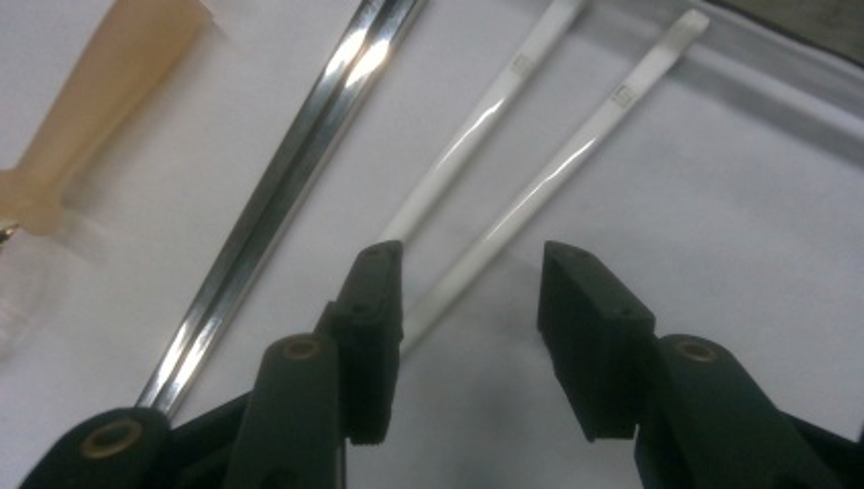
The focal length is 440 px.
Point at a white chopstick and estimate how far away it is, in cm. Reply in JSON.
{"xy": [685, 31], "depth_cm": 12.1}
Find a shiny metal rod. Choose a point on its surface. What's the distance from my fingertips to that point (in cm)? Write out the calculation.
Where the fingertips would meet: pixel (466, 270), depth ~ 11.2 cm
Shiny metal rod: pixel (312, 147), depth ~ 12.8 cm
Ahead = object depth - fingertip depth = 12.8 - 11.2 = 1.6 cm
Right of the fingertips ~ -4.3 cm
Down from the fingertips ~ -3.5 cm
Distance = sqrt(ahead**2 + right**2 + down**2) = sqrt(1.6**2 + (-4.3)**2 + (-3.5)**2) = 5.8 cm
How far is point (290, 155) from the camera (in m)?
0.13
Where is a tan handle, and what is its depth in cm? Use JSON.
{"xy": [145, 33], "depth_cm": 11.8}
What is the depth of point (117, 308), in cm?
13.1
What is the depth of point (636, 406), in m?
0.07
